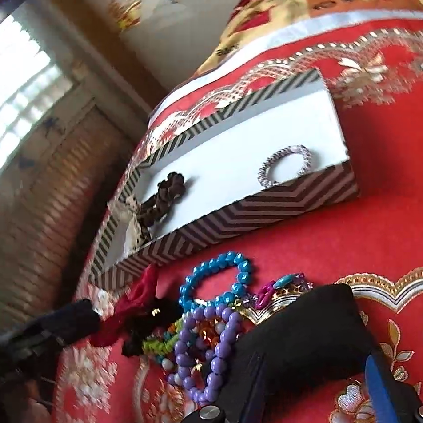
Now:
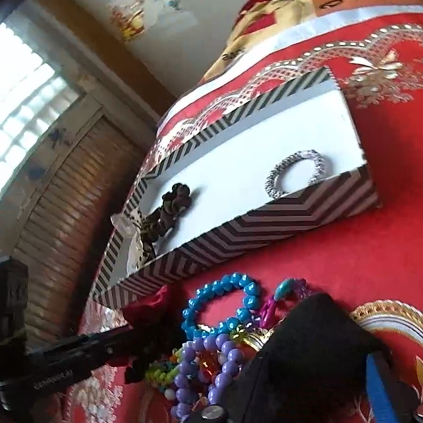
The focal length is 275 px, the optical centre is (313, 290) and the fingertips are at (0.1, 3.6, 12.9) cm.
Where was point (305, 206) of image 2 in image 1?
[295, 194]
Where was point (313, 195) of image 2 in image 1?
[302, 184]
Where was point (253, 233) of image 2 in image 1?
[247, 216]
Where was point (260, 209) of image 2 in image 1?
[254, 195]
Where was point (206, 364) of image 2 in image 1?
[205, 331]
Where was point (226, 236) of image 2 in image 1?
[223, 219]
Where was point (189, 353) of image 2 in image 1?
[188, 322]
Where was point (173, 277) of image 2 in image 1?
[170, 257]
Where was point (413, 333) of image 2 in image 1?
[386, 300]
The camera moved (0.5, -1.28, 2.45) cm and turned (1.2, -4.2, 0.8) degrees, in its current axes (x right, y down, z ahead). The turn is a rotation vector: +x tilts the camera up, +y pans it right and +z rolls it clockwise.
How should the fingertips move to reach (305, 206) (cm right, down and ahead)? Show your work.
Match in image 1: (295, 194)
Lens distortion: small
Without the rotation = (295, 194) rotated by (-1.2, 4.2, -0.8) degrees = (314, 201)
Disparity in x = 314 - 305 = 9 px, too small to triangulate
Estimated depth: about 16.0 cm
Right of the camera: about -0.5 cm
Down from the camera: about -5.1 cm
Offset = (right, down, depth) - fingertips = (-0.5, -5.1, 16.0) - (0.1, 3.6, 12.9) = (-0.6, -8.7, 3.1) cm
Between the fingers? no
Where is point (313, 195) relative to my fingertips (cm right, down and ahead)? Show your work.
Match in image 1: (302, 184)
Lens distortion: small
Without the rotation = (302, 184) rotated by (-1.2, 4.2, -0.8) degrees = (321, 191)
Disparity in x = 321 - 313 = 8 px, too small to triangulate
Estimated depth: about 15.3 cm
Right of the camera: about 0.0 cm
Down from the camera: about -5.6 cm
Offset = (right, down, depth) - fingertips = (0.0, -5.6, 15.3) - (0.1, 3.6, 12.9) = (-0.1, -9.2, 2.4) cm
Between the fingers? no
